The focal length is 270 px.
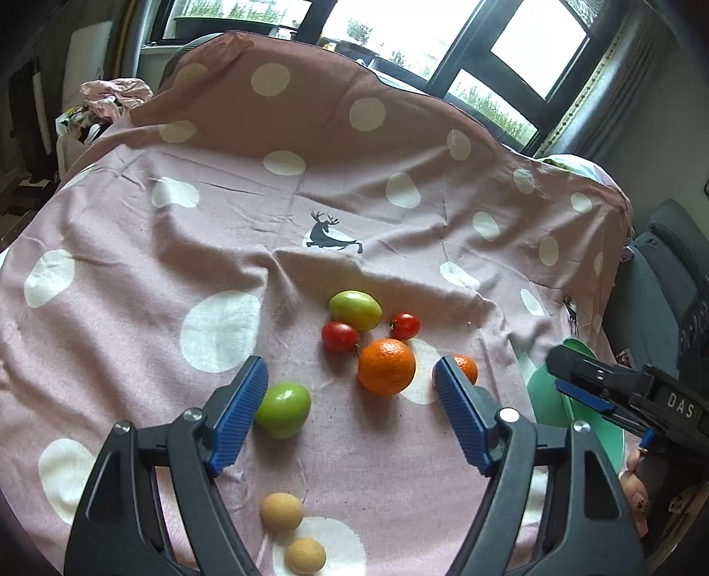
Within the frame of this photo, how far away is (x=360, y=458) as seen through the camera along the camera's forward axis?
0.570ft

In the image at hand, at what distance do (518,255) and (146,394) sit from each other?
62.9 cm

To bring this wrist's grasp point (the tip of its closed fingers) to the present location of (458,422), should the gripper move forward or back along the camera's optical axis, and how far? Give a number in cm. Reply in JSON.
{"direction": "back", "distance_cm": 4.8}

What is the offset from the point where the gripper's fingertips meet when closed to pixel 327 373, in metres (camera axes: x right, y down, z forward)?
(-0.023, 0.032, 0.081)

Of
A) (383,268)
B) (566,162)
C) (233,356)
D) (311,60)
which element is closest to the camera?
(233,356)

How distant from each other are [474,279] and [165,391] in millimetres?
396

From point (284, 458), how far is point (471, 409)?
13.7 centimetres

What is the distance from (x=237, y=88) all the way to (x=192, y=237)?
0.333m

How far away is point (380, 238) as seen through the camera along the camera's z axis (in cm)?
31.5

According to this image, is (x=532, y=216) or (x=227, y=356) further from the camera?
(x=532, y=216)

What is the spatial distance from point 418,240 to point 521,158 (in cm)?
42.9

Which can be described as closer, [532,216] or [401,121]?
[401,121]

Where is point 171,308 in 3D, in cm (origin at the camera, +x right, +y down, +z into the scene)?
(-14.2, 1.4, 17.5)

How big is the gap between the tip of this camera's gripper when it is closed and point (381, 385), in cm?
7.6

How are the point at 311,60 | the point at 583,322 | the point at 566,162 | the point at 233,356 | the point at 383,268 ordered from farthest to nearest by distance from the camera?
the point at 566,162, the point at 583,322, the point at 311,60, the point at 383,268, the point at 233,356

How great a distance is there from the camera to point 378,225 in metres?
0.369

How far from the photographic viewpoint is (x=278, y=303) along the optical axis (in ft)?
0.701

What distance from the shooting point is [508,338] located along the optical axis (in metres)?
0.285

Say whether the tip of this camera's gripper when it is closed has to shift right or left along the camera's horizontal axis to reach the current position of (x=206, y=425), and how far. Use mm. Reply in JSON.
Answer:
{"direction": "left", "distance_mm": 46}

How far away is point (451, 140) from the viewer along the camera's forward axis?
46.0cm

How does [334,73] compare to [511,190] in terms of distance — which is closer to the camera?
[334,73]

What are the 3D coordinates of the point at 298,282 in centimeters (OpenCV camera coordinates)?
(-5.1, -0.7, 23.9)

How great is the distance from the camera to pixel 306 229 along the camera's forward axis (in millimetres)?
308

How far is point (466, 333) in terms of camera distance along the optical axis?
0.295 meters

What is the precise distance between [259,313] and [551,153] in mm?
1382

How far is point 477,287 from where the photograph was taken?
1.187ft

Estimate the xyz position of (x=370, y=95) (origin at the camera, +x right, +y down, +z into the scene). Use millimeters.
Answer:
(27, -348, 395)
